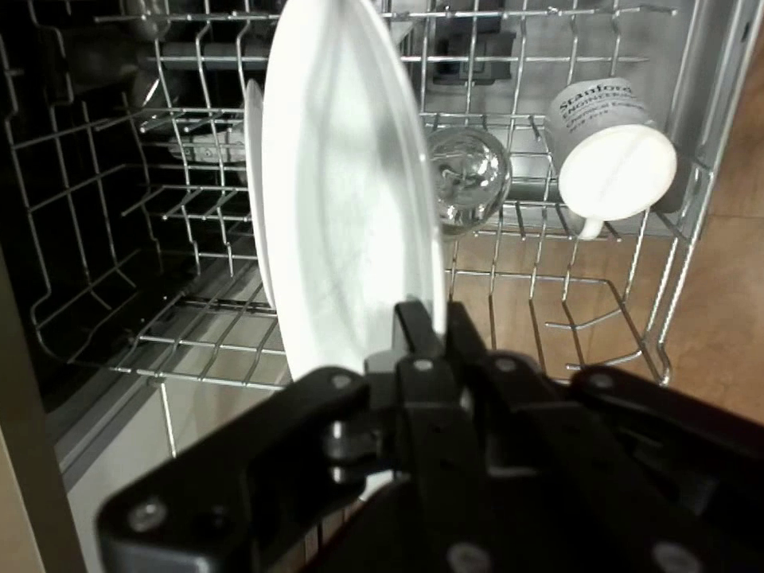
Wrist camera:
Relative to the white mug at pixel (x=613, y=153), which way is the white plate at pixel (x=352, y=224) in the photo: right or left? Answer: Left
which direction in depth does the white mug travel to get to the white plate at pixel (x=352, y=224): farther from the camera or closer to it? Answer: Closer
